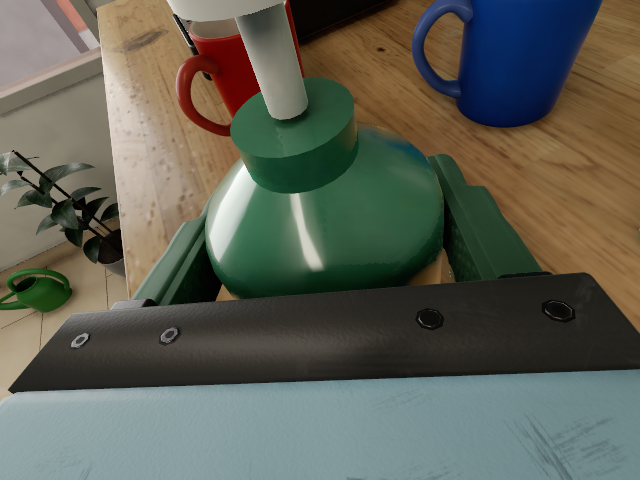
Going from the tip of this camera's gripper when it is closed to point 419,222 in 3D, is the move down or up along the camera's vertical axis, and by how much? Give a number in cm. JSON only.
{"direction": "down", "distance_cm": 1.8}

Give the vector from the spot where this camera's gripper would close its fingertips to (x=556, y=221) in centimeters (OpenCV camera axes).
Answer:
(14.3, 1.1, 5.7)

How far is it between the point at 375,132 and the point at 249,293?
0.061 metres

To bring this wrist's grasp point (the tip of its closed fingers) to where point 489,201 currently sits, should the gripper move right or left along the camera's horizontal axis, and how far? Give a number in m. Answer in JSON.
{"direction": "right", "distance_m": 0.048}

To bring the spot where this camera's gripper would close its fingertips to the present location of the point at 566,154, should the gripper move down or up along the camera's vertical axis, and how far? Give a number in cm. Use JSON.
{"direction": "up", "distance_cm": 3.8}

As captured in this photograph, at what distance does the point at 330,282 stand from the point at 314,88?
0.051 m

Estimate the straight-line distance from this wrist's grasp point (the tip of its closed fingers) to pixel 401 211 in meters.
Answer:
0.066

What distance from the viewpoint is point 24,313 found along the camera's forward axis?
1.455 meters

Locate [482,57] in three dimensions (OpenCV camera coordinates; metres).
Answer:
(0.112, -0.126, 0.228)

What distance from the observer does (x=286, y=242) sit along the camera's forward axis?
86 mm

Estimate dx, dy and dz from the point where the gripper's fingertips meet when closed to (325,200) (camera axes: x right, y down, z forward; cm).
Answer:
(-0.3, 1.3, -6.7)

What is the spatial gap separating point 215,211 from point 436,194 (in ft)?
0.223

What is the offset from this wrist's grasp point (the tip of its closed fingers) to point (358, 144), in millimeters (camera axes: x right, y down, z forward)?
(5, -3, -62)

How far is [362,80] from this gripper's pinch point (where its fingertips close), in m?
0.238

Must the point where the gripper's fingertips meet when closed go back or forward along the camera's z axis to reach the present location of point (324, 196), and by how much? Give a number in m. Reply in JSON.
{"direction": "back", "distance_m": 0.067}

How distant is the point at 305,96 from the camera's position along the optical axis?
0.079 m

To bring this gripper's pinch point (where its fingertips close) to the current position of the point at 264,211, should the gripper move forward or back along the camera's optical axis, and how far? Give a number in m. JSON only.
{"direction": "back", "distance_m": 0.063}

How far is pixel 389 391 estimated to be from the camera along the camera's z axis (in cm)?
4.9

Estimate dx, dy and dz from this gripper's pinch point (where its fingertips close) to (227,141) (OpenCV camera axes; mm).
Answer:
(-96, -74, 174)

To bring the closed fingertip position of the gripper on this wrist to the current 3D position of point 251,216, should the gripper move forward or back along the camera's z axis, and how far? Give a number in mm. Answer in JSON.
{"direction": "back", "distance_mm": 61}
